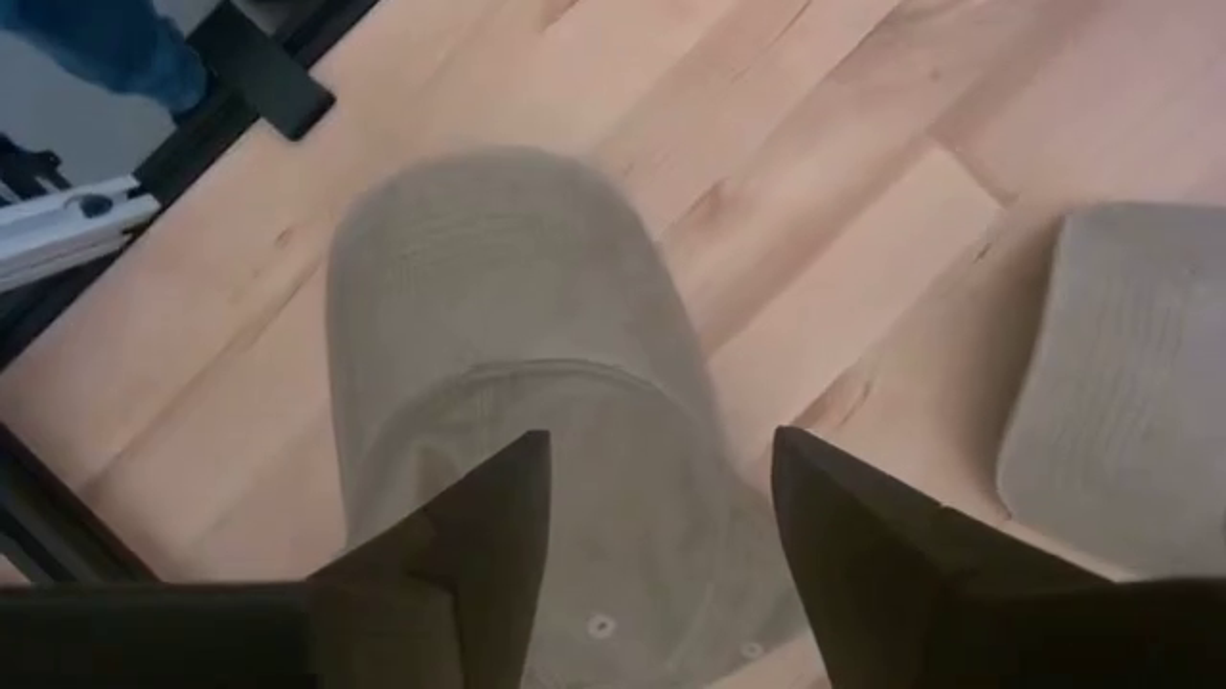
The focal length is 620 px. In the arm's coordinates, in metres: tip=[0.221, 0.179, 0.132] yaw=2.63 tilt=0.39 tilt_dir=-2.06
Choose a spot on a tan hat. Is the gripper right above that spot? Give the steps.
Tan hat: pixel (508, 326)
Spot straight below the gripper: (640, 414)
Offset right in the picture: about -0.044 m
Offset up in the picture: about 0.030 m
Picture right, in the arm's axes = (cos(yaw), sin(yaw)) = (cos(2.63), sin(2.63)) = (-0.872, 0.490)
Picture up, in the arm's axes = (-sin(yaw), cos(yaw)) = (-0.490, -0.872)
Move = offset right * picture right + offset up * picture up = -0.044 * (-0.872, 0.490) + 0.030 * (-0.490, -0.872) = (0.024, -0.048) m
New position = tip + move = (0.221, 0.179) + (0.024, -0.048) = (0.245, 0.131) m
Distance to move = sqrt(0.024^2 + (-0.048)^2) = 0.054 m
Lined up (within 0.02 m)? 0.054 >= 0.02, so no
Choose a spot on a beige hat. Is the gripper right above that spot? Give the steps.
Beige hat: pixel (1113, 450)
Spot straight below the gripper: (640, 414)
Offset right in the picture: about 0.170 m
Offset up in the picture: about -0.012 m
Picture right, in the arm's axes = (cos(yaw), sin(yaw)) = (cos(2.63), sin(2.63)) = (-0.872, 0.490)
Picture up, in the arm's axes = (-sin(yaw), cos(yaw)) = (-0.490, -0.872)
Move = offset right * picture right + offset up * picture up = 0.170 * (-0.872, 0.490) + (-0.012) * (-0.490, -0.872) = (-0.142, 0.094) m
New position = tip + move = (0.221, 0.179) + (-0.142, 0.094) = (0.079, 0.273) m
Distance to move = sqrt((-0.142)^2 + 0.094^2) = 0.170 m
Lined up (within 0.02 m)? 0.170 >= 0.02, so no
